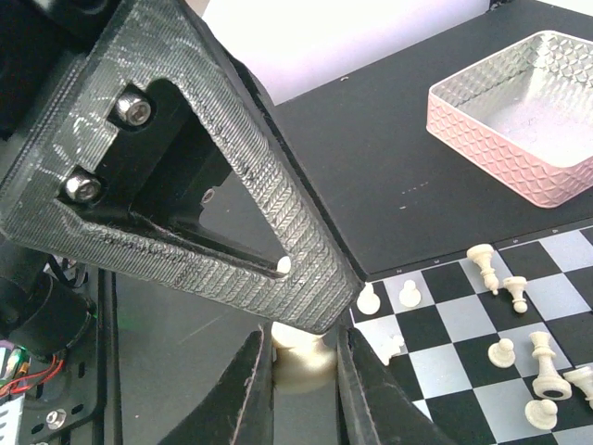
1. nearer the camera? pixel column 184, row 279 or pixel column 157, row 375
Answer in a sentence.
Of pixel column 184, row 279 and pixel column 157, row 375, the one in front from the camera's view is pixel column 184, row 279.
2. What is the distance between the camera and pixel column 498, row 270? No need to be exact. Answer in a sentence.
The photo places pixel column 498, row 270 at a depth of 0.28 metres.
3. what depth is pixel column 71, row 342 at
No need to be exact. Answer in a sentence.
As far as I can tell, pixel column 71, row 342 is 0.34 metres from the camera.
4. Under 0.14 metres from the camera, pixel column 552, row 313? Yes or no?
no
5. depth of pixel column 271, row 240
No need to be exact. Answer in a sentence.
Seen from the camera, pixel column 271, row 240 lies at a depth of 0.38 metres.
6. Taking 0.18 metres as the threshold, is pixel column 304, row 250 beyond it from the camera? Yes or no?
no
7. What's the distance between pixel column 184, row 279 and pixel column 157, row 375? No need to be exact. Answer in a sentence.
Pixel column 157, row 375 lies at a distance from pixel column 184, row 279 of about 0.28 metres.
